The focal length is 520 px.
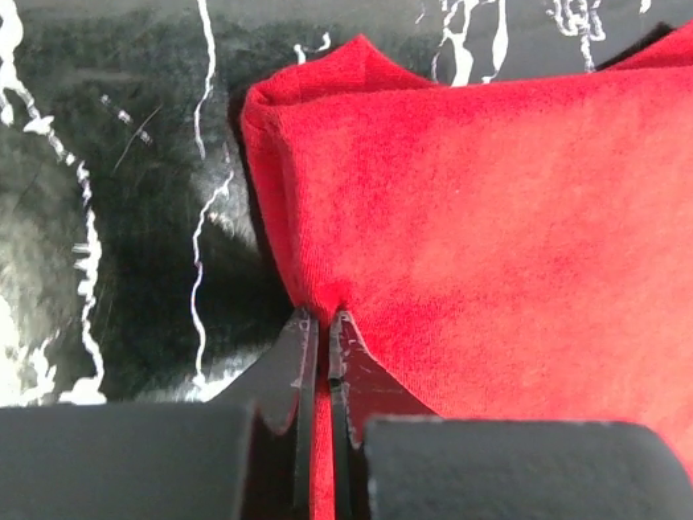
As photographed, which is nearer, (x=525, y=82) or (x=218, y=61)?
(x=218, y=61)

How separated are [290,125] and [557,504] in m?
0.103

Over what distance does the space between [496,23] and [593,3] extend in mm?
41

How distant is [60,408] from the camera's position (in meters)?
0.035

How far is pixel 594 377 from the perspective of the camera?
190 mm

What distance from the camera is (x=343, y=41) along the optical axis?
0.139m

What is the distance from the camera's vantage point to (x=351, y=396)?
0.085 metres

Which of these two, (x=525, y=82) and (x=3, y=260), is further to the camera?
(x=525, y=82)

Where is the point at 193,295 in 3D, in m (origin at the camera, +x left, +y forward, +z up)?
(0.041, 0.137, -0.010)

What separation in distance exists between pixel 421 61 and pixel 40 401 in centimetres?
13.8

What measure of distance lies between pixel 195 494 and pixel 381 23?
0.454ft

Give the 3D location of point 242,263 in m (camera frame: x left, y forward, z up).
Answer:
(0.029, 0.142, -0.001)

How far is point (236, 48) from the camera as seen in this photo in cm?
12.8

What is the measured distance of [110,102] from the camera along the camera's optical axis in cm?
11.9

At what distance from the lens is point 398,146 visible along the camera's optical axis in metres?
0.134

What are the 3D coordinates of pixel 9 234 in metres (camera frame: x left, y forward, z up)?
(0.078, 0.116, 0.006)

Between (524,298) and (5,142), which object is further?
(524,298)

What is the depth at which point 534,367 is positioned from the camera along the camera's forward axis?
176mm

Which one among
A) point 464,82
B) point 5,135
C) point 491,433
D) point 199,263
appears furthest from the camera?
point 464,82

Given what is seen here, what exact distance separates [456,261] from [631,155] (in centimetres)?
7.6

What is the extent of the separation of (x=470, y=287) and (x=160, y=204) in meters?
0.092

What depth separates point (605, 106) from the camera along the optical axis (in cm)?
16.3

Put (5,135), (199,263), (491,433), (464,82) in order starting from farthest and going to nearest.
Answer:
1. (464,82)
2. (199,263)
3. (5,135)
4. (491,433)
